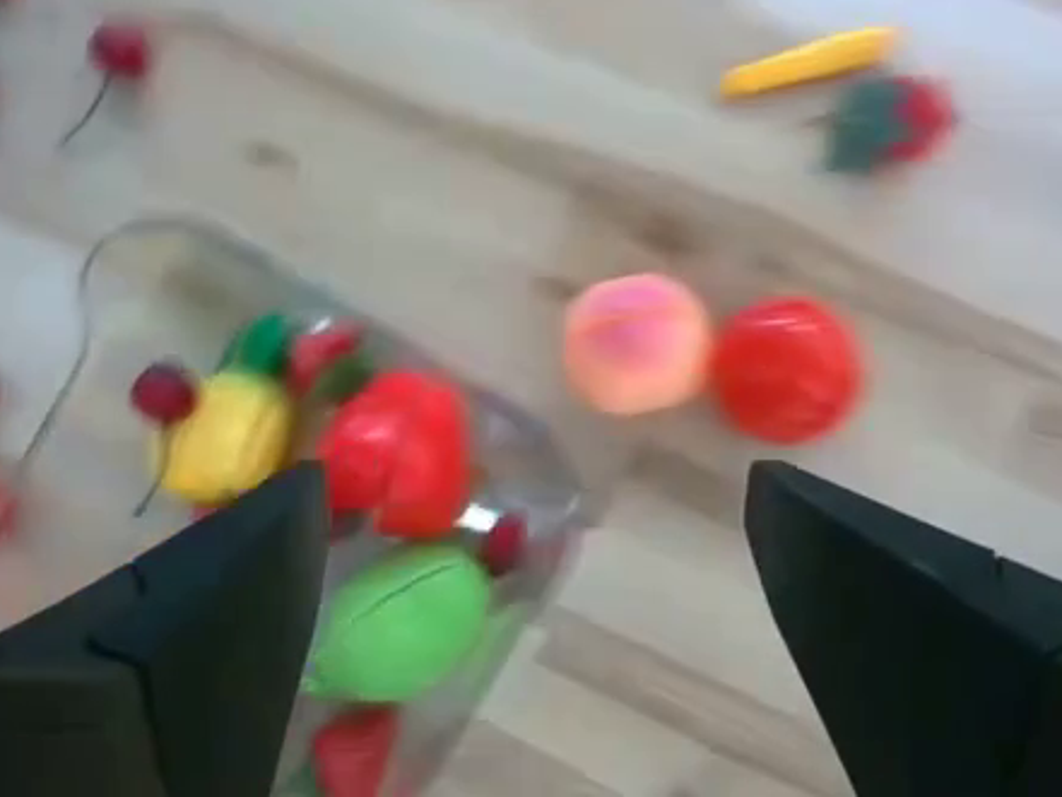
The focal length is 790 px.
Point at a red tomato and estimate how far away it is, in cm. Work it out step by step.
Pixel: (396, 437)
Opposite edges: (393, 372), (393, 535)
Apparent size = 535 - 372 = 163 px
Actual size ≈ 6.0 cm
Distance from the camera = focal length · actual size / apparent size = 790 · 6.0 / 163 = 29.1 cm
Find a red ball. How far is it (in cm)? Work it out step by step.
Pixel: (786, 374)
Opposite edges: (711, 372), (860, 372)
Apparent size = 860 - 711 = 149 px
Actual size ≈ 5.1 cm
Distance from the camera = focal length · actual size / apparent size = 790 · 5.1 / 149 = 27.0 cm
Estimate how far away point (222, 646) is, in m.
0.068
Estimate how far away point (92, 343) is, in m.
0.351
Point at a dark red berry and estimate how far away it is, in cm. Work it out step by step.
Pixel: (164, 386)
Opposite edges: (142, 372), (185, 415)
Apparent size = √((185 - 142)² + (415 - 372)²) = 61 px
Actual size ≈ 2.1 cm
Distance from the camera = focal length · actual size / apparent size = 790 · 2.1 / 61 = 27.2 cm
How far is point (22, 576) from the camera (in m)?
0.347
